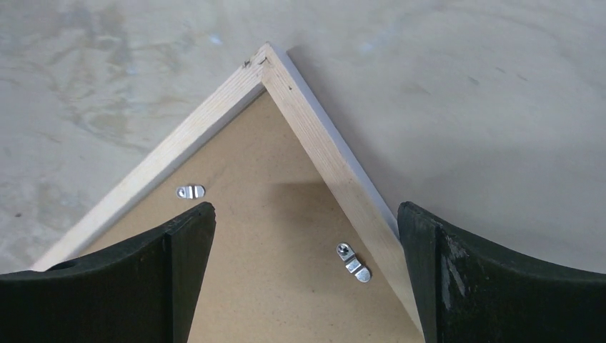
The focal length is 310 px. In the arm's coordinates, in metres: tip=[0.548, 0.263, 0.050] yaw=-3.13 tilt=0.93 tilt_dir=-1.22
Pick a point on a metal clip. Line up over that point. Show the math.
Metal clip: pixel (356, 268)
Spot straight below the gripper: (324, 202)
Error right in the image ~ 0.018 m
Error up in the image ~ -0.036 m
Image right, in the arm's axes = (cos(yaw), sin(yaw)) = (cos(-3.13), sin(-3.13)) = (-1.000, -0.012)
Image up, in the arm's axes = (-sin(yaw), cos(yaw)) = (0.012, -1.000)
Move = error right * image right + error up * image up = 0.018 * (-1.000, -0.012) + (-0.036) * (0.012, -1.000) = (-0.018, 0.036) m
Target = tip + move = (0.548, 0.263) + (-0.018, 0.036) = (0.530, 0.299) m
Distance to move = sqrt((-0.018)**2 + 0.036**2) = 0.040 m
Lined up before moving (within 0.02 m)? 0.040 >= 0.02, so no
